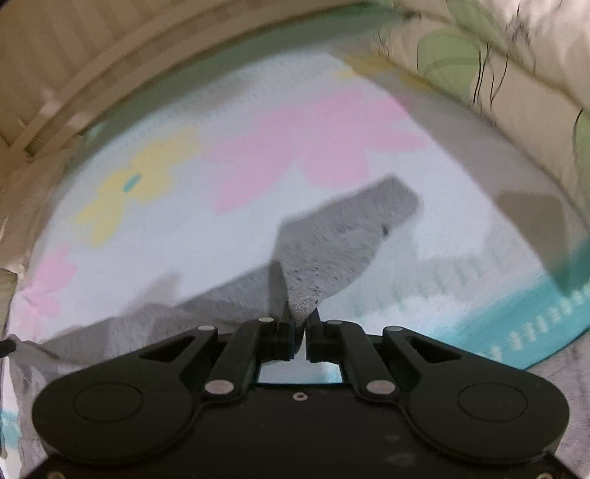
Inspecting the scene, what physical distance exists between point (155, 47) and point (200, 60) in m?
0.19

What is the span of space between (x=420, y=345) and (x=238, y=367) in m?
0.06

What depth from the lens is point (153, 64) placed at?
26.00 inches

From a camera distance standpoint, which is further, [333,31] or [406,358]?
[333,31]

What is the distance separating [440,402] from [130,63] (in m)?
1.05

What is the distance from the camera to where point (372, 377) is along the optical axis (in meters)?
0.06

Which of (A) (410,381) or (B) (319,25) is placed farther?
(B) (319,25)

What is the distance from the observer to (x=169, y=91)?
0.57 meters

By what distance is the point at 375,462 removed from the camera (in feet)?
0.12

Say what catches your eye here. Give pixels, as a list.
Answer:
- bedsheet (229, 228)
- leaf-patterned quilt (479, 55)
- pants (343, 236)

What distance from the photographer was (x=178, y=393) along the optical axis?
0.05 meters

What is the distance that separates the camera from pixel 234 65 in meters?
0.54

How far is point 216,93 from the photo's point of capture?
46.7cm

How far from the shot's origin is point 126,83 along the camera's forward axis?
0.67 m

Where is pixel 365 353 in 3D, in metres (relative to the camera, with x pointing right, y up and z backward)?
(0.018, -0.031, -0.074)

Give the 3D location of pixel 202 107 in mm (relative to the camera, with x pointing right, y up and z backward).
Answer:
(-191, 262, -446)

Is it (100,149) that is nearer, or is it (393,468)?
(393,468)

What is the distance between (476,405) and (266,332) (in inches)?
2.94
